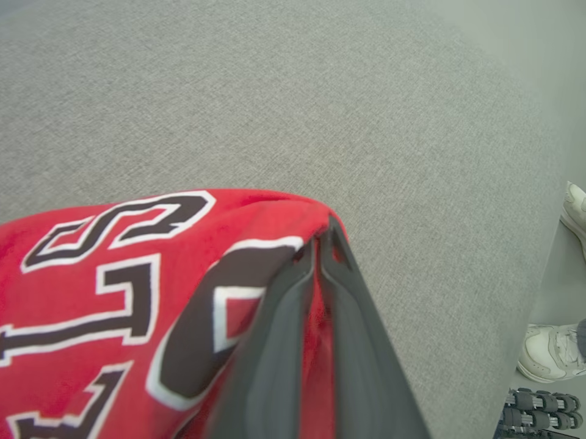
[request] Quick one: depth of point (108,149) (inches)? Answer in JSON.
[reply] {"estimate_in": 7.2}
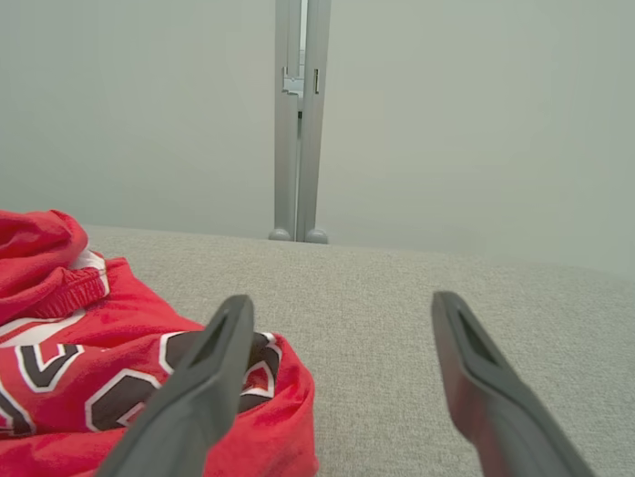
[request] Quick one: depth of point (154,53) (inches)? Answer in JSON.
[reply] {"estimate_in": 27.0}
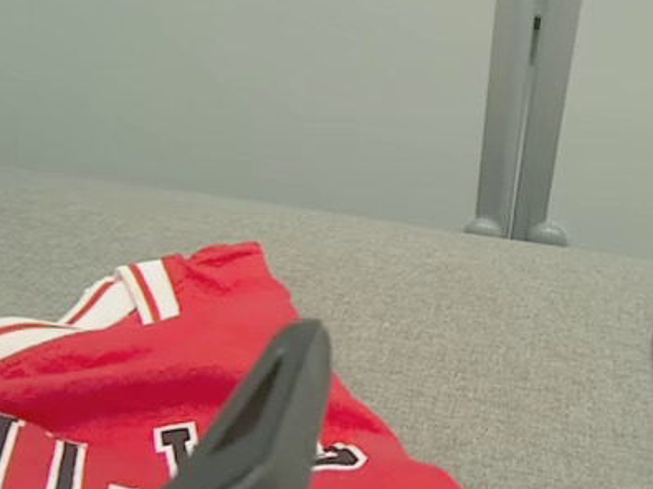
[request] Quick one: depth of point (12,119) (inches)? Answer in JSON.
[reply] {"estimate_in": 35.9}
